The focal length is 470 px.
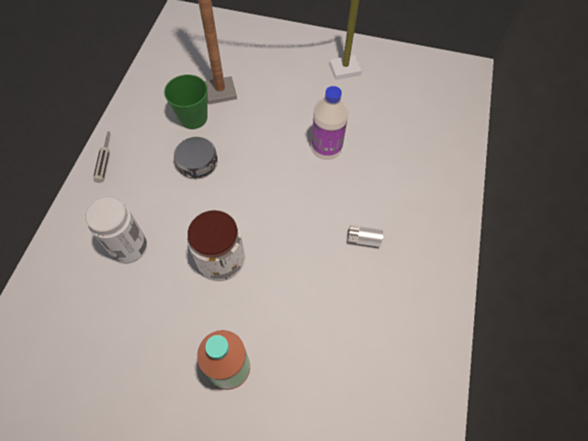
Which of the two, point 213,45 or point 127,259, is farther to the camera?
point 213,45

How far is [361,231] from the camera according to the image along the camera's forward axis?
2.826ft

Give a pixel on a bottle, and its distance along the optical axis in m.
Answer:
(224, 359), 0.650 m

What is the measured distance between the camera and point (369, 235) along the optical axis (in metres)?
0.859

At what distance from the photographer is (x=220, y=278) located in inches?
32.88

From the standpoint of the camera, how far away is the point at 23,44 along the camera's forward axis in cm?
218.0

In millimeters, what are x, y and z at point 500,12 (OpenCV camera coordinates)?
(1024, -1033, 2329)

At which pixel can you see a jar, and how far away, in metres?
(116,229), 0.756 metres

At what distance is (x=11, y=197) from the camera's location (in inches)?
70.99

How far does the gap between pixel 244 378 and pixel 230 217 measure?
10.23 inches

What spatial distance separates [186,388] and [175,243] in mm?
261

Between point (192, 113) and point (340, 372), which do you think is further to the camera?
point (192, 113)

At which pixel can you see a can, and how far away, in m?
[196, 157], 0.929 m

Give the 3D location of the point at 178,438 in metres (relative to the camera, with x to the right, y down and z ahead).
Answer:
(-0.179, 0.338, 0.727)

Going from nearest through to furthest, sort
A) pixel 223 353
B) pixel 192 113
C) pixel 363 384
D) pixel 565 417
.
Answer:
pixel 565 417
pixel 223 353
pixel 363 384
pixel 192 113

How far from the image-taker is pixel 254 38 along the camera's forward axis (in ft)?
3.726

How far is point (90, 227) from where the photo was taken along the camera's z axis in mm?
750

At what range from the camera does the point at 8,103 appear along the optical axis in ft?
6.616

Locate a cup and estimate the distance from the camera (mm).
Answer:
[188, 96], 1003 mm

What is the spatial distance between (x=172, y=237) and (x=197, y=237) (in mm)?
146

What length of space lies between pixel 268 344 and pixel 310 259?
0.571 feet
